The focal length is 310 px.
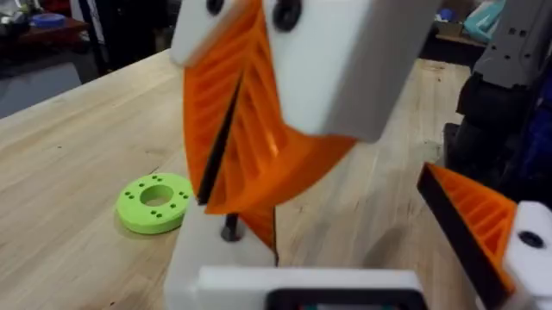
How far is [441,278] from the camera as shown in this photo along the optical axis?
323 mm

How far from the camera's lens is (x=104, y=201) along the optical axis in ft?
1.267

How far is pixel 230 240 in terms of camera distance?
12.7 centimetres

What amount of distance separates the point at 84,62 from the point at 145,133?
2.408 m

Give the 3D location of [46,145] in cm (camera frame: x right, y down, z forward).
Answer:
(-34.6, -2.0, 47.7)

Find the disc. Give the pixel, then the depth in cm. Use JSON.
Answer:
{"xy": [155, 202], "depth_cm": 38.6}

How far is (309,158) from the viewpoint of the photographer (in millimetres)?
101

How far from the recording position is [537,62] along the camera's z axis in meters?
0.341

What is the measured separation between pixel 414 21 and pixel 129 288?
0.319 meters

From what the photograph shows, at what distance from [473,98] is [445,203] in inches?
13.03

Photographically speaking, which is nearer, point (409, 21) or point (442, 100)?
point (409, 21)

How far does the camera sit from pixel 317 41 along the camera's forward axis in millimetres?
88

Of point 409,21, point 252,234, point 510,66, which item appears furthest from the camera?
point 510,66

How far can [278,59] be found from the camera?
0.099m

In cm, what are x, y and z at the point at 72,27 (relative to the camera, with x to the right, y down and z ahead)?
(-86.7, -56.3, 135.5)

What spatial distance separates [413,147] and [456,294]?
26.4 cm

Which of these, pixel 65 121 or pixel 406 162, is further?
pixel 65 121

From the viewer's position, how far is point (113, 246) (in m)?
0.334
